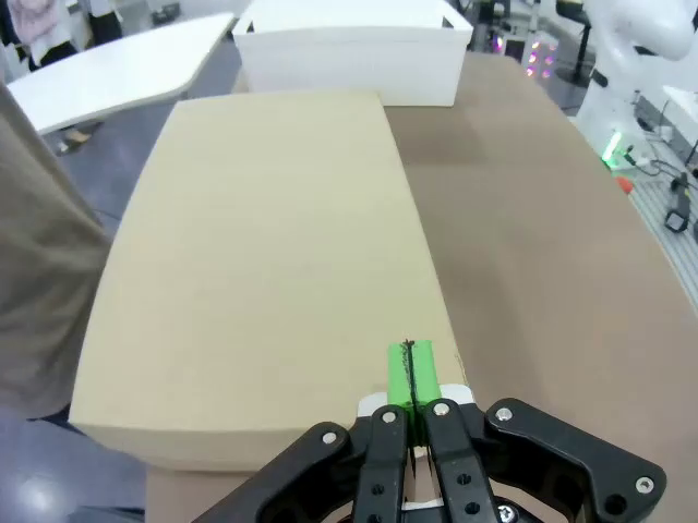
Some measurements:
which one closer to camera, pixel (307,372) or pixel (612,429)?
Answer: pixel (307,372)
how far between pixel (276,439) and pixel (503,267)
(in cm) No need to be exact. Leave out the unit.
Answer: 30
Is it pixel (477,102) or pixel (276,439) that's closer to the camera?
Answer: pixel (276,439)
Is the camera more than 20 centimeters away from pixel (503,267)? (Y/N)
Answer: Y.
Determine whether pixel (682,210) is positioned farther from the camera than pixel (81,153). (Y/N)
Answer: N.
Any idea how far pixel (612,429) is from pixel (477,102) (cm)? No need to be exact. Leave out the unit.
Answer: 54
